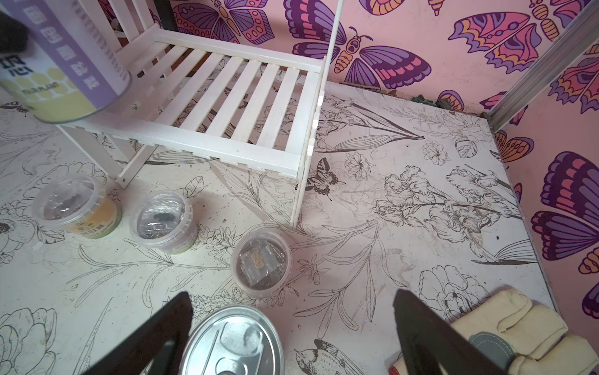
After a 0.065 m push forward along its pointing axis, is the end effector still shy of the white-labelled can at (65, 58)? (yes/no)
yes
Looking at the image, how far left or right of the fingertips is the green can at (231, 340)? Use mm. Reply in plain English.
I need to move sideways to line up with the green can at (231, 340), and the move is 47 mm left.
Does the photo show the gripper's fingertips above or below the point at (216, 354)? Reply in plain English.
In the photo, the gripper's fingertips are above the point at (216, 354).
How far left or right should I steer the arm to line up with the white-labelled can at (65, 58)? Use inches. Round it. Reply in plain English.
The lateral offset of the white-labelled can at (65, 58) from the gripper fingertips is 6 in left.
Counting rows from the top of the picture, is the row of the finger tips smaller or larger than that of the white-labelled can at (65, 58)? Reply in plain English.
The row number is larger for the finger tips.
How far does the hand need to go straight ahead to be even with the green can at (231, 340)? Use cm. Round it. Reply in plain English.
Moving straight along its axis, the tool tip reaches the level of the green can at (231, 340) after 3 cm.
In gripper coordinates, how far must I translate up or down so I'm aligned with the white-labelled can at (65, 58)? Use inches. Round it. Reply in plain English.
For the arm to point straight at the white-labelled can at (65, 58), its up/down shift in the end effector's frame is 4 in up.
